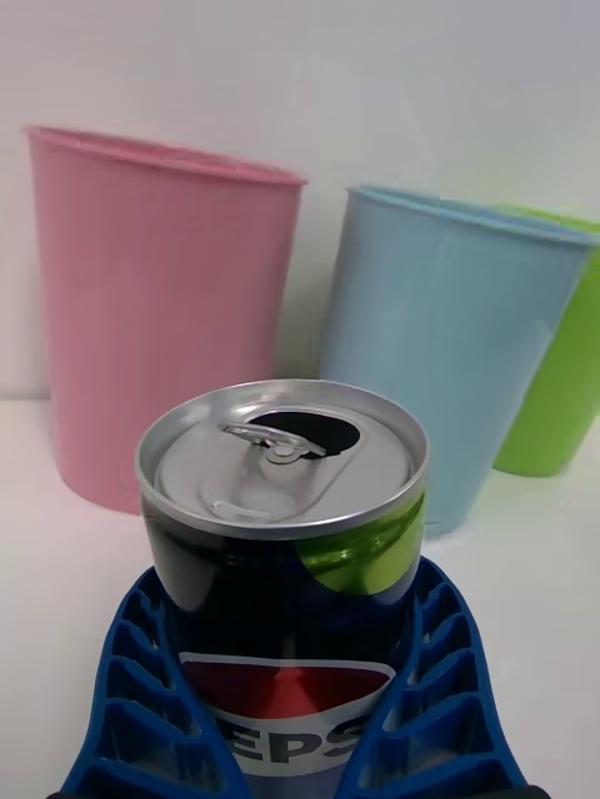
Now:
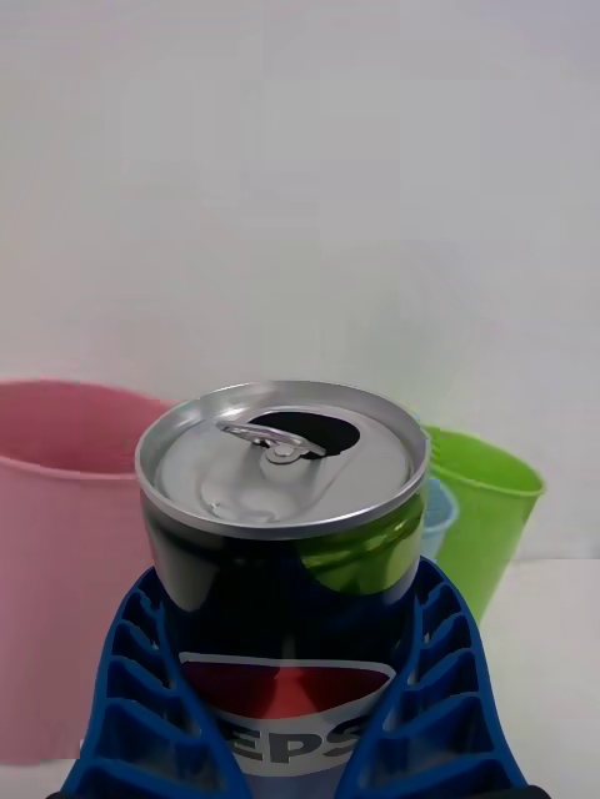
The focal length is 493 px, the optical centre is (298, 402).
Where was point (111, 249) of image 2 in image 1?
out of view
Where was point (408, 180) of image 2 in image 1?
out of view
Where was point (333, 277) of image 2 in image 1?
[431, 5]
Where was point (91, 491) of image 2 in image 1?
[190, 195]
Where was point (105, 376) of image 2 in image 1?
[180, 144]
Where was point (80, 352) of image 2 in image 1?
[151, 113]
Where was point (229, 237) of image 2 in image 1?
out of view
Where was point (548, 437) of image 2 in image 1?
out of view
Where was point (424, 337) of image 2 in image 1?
[538, 92]
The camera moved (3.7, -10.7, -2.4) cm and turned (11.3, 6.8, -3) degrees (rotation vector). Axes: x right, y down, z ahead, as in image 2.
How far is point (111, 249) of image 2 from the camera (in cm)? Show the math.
In image 1: out of view, so can't triangulate
Depth by eye ≈ 39.2 cm
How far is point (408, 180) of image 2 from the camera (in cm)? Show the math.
In image 1: out of view, so can't triangulate
Depth by eye ≈ 47.3 cm
